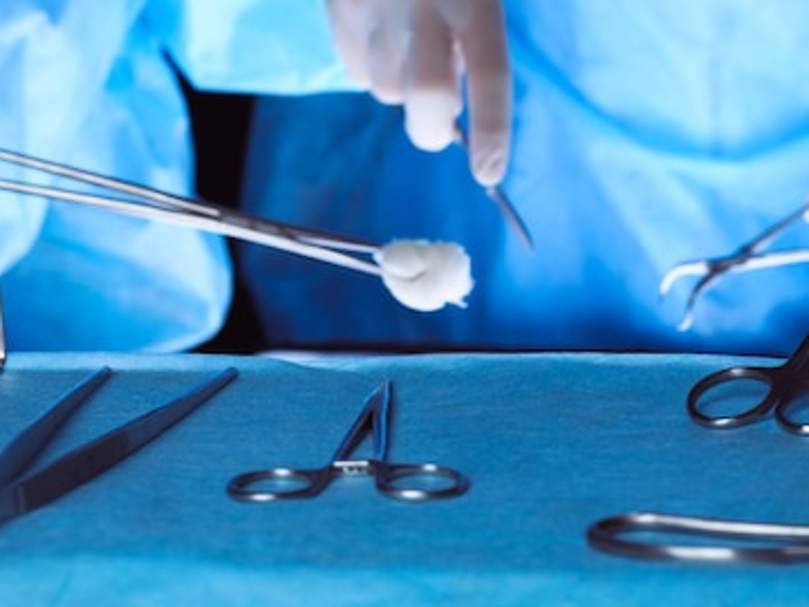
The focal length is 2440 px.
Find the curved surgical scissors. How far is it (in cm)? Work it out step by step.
Position in the image: (341, 464)
Edges: (227, 484), (467, 478)
Size in the image = sqrt((467 - 227)**2 + (484 - 478)**2) = 240 px
Real size ~ 7.4 cm
Distance = focal length * real size / size in the image = 2440 * 7.4 / 240 = 75.2 cm
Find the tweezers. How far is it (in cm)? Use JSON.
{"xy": [59, 471], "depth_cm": 73.7}
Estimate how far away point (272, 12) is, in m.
1.307
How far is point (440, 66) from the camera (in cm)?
115.1
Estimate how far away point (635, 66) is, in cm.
138.3
